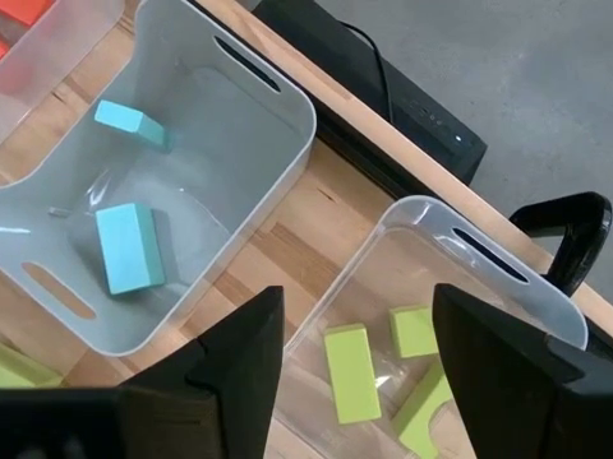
**Question:** If the image were mirrored left to right before planning, on which side, left or right, would the blue block at column 125, row 222 appear?
**Answer:** Right.

**Question:** A caption banner slides in from one edge of the photo. From which edge, top or bottom, must it come to cover the yellow-green block at column 355, row 394 before the blue block at column 125, row 222?
**Answer:** Bottom.

**Question:** If you guide a person facing the camera toward the blue block at column 125, row 222 by clock directions, with 12 straight ahead, is it closer to 3 o'clock or 9 o'clock?
**Answer:** 3 o'clock.

